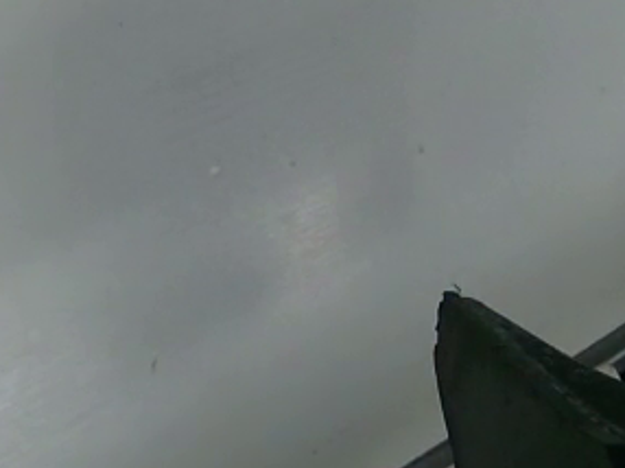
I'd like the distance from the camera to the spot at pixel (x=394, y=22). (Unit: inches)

14.1in

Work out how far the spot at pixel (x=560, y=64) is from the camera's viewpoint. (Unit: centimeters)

39.9cm

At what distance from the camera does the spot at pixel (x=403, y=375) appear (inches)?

15.7in

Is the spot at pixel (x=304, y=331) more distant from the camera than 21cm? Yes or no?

Yes

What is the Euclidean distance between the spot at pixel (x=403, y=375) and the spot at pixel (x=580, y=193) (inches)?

4.8in

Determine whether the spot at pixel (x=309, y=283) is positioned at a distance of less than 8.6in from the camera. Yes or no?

No

